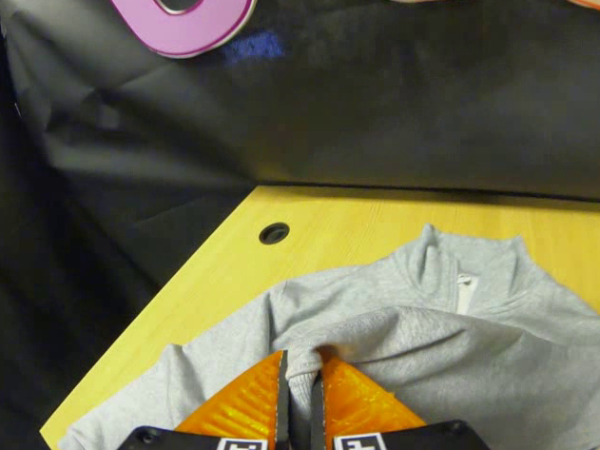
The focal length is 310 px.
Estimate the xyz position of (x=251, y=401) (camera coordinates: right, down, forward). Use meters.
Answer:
(-0.017, 0.070, 0.089)

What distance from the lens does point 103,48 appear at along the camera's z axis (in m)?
0.358

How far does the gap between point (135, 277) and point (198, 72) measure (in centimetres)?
65.3

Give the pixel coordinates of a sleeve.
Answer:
(582,390)

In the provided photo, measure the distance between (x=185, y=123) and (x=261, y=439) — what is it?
542 millimetres

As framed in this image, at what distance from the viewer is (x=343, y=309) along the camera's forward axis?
1.123 ft

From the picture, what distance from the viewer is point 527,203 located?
0.372 meters

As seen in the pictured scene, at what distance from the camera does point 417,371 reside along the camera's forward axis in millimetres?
138

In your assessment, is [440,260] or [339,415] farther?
[440,260]

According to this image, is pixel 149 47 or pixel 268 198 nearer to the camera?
pixel 149 47

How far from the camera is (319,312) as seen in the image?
35.1 cm

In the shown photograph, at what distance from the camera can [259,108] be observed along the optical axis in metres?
0.429

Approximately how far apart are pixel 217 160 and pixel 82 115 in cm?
31.7

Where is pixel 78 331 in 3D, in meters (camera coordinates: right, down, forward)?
(-0.702, 0.388, 0.721)

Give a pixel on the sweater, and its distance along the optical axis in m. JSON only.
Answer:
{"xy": [465, 290], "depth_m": 0.294}

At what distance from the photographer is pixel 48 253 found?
621mm

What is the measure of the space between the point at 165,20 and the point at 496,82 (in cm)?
45.4

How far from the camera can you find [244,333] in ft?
1.107
